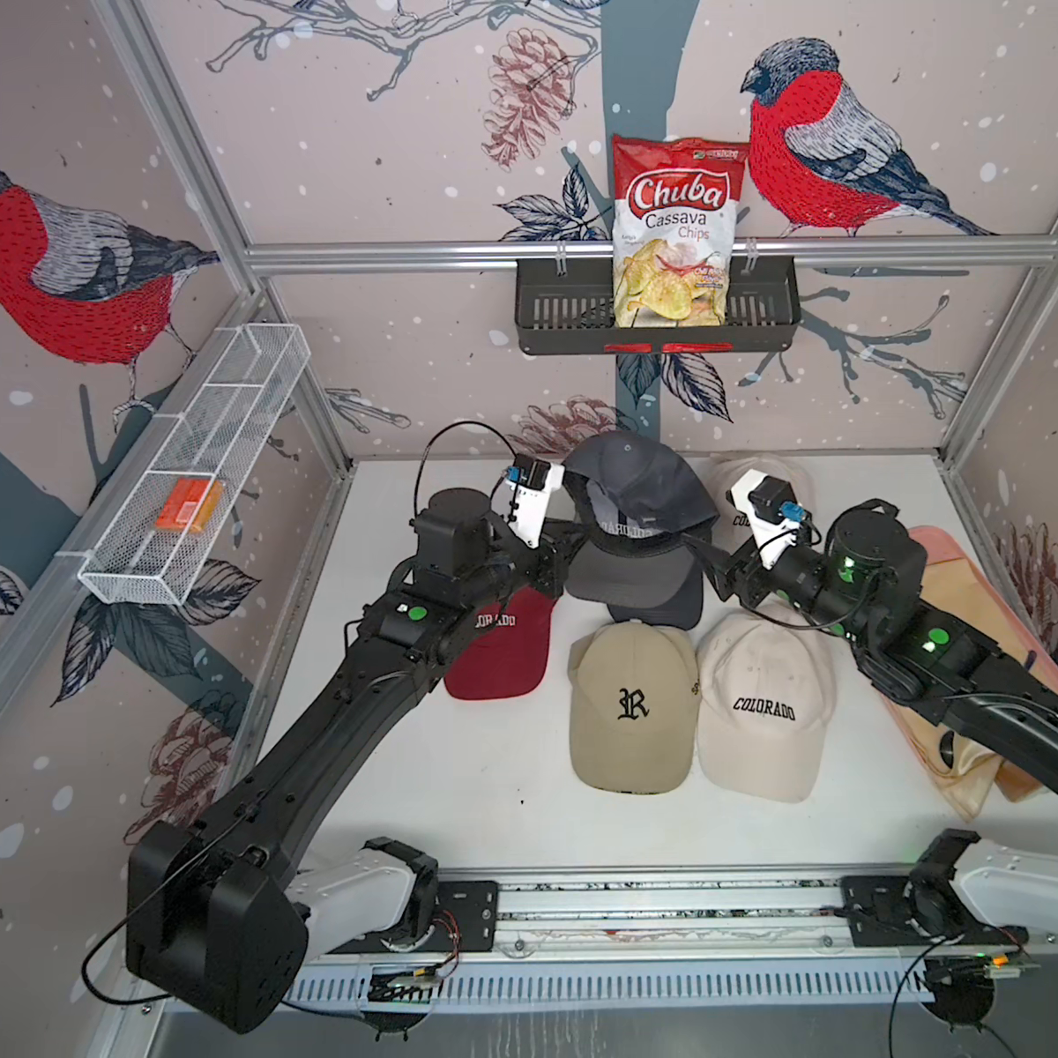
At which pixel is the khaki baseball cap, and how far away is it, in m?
(634, 684), 0.865 m
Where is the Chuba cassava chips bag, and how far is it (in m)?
(674, 200), 0.866 m
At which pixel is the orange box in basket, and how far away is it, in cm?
(188, 505), 72.8 cm
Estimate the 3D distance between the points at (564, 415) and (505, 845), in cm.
73.4
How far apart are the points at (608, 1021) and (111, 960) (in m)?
0.555
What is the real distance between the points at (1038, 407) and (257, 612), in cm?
129.7
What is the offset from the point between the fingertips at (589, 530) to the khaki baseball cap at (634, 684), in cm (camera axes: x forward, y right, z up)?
10.7, 5.7, -21.2
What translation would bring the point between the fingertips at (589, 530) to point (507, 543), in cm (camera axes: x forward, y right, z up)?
-9.0, -8.2, -1.1
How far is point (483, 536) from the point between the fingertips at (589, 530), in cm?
18.9
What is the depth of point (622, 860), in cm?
80.5
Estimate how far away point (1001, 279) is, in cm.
101.2
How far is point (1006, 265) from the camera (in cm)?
101.3
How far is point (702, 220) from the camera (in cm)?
85.6
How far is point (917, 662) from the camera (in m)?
0.512
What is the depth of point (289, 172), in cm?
87.3
